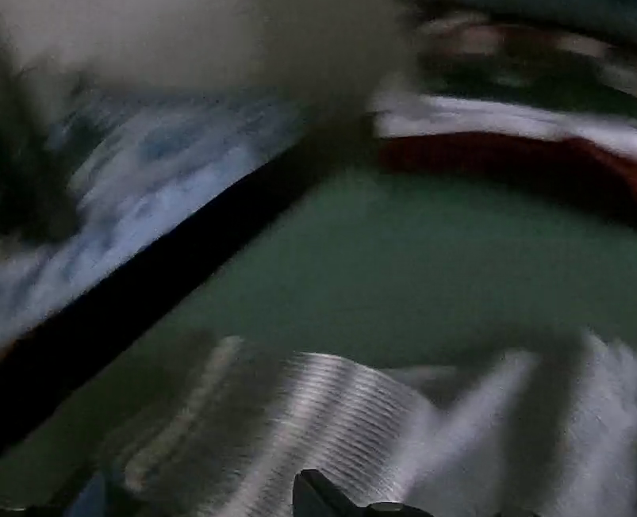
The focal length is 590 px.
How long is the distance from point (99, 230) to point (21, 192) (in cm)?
7.3

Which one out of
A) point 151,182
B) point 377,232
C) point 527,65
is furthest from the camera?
point 151,182

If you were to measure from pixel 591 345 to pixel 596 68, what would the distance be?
0.477 ft

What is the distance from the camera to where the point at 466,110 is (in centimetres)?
34.3

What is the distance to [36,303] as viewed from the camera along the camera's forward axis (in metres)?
0.391

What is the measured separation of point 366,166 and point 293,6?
309 millimetres

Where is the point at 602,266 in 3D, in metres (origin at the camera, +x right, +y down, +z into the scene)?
(0.153, 0.000, 0.292)

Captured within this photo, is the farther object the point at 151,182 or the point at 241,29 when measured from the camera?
the point at 241,29

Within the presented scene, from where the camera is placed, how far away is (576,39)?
0.911 feet

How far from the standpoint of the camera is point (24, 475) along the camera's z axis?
239 mm

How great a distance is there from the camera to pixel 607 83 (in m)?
0.281

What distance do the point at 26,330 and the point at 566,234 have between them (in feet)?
1.162

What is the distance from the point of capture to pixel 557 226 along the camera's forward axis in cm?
32.6

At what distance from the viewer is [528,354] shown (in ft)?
0.828

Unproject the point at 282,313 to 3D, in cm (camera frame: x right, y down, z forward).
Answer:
(-1.8, 2.8, 30.5)

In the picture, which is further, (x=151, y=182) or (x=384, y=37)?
(x=384, y=37)

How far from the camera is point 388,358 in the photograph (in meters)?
0.266

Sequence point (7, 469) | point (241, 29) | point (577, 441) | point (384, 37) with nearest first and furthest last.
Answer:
point (577, 441) → point (7, 469) → point (384, 37) → point (241, 29)

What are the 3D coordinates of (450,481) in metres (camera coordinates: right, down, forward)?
(0.052, 0.081, 0.208)

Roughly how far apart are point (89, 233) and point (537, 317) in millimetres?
342

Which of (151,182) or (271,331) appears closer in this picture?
(271,331)

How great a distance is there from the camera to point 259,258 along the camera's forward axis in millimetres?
350

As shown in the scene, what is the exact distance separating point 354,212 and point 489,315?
126 millimetres
